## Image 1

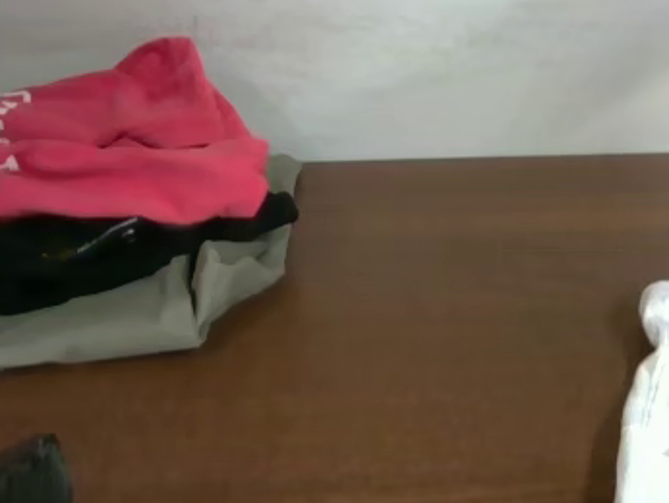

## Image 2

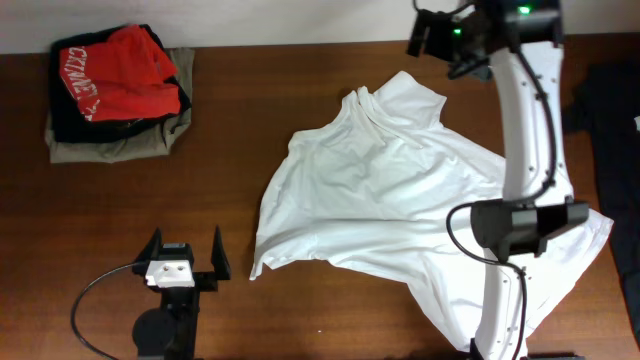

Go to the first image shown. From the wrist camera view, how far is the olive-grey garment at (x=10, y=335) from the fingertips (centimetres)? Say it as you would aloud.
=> Thirty-five centimetres
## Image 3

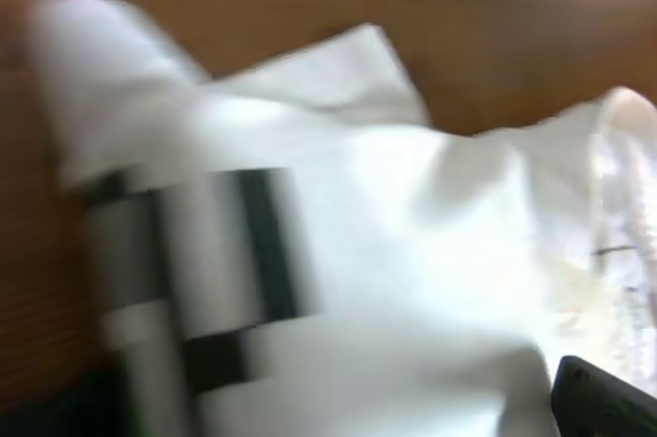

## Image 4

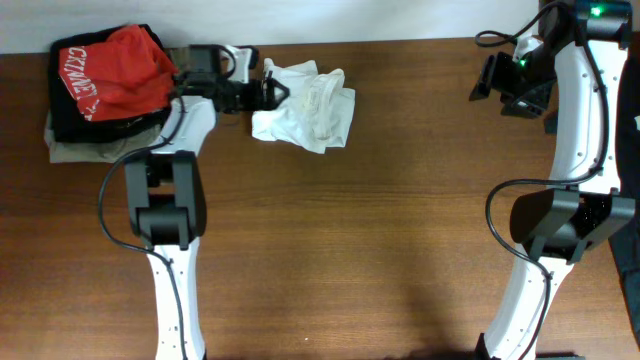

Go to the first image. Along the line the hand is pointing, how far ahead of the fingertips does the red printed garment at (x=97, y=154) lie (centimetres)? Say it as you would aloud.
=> Thirty-two centimetres
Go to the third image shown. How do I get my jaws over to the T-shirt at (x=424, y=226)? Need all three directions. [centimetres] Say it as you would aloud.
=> Right by two centimetres, up by two centimetres, forward by three centimetres
